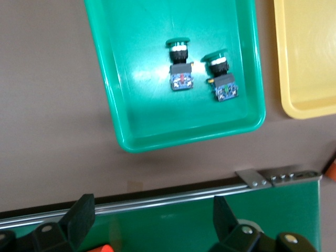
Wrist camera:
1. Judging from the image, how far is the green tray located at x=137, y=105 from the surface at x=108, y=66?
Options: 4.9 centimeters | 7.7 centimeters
7.7 centimeters
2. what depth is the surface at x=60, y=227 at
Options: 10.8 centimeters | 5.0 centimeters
10.8 centimeters
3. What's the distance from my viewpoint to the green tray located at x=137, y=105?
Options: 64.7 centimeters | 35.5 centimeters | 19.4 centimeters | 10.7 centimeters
35.5 centimeters
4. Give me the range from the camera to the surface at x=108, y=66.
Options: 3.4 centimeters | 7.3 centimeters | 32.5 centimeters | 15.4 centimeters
32.5 centimeters
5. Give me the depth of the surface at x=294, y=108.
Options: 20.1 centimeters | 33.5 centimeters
33.5 centimeters
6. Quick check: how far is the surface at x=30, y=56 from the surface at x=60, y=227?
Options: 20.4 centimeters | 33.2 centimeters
33.2 centimeters
